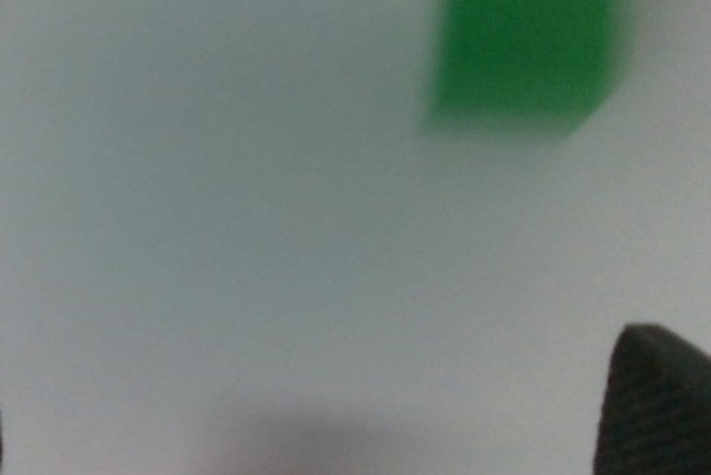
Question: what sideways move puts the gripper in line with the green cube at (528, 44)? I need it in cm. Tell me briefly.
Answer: Measured left/right from the fingertips, the green cube at (528, 44) sits 7.5 cm to the right.

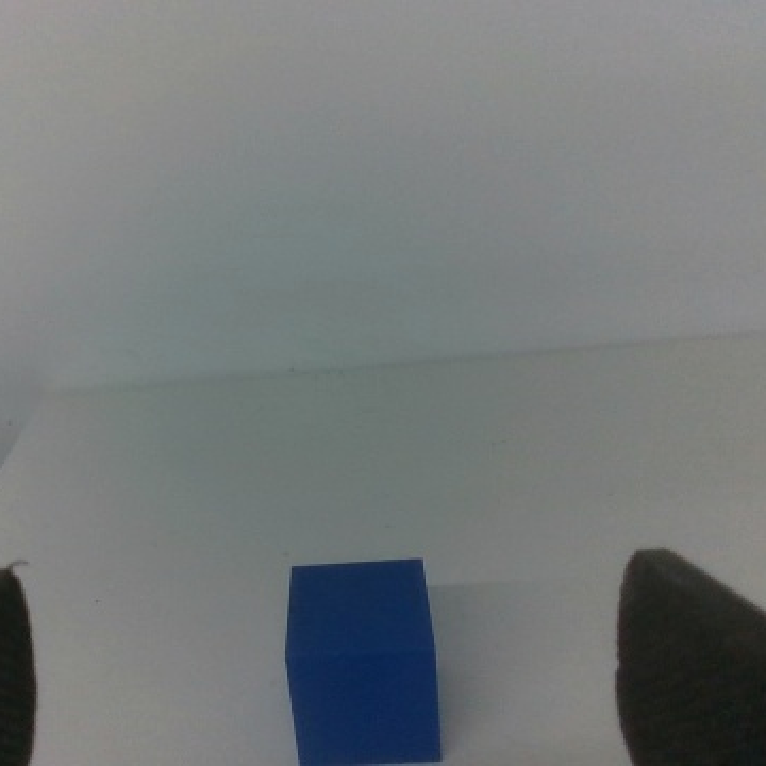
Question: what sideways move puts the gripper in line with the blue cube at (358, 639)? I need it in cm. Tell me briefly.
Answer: Measured left/right from the fingertips, the blue cube at (358, 639) sits 1.8 cm to the right.

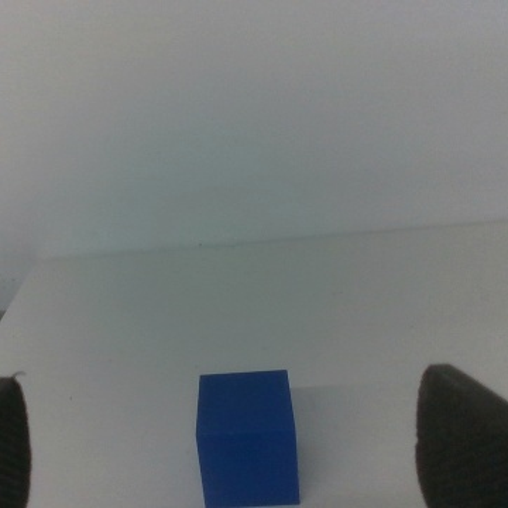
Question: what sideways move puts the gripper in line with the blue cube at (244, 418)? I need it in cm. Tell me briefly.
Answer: Measured left/right from the fingertips, the blue cube at (244, 418) sits 1.8 cm to the right.

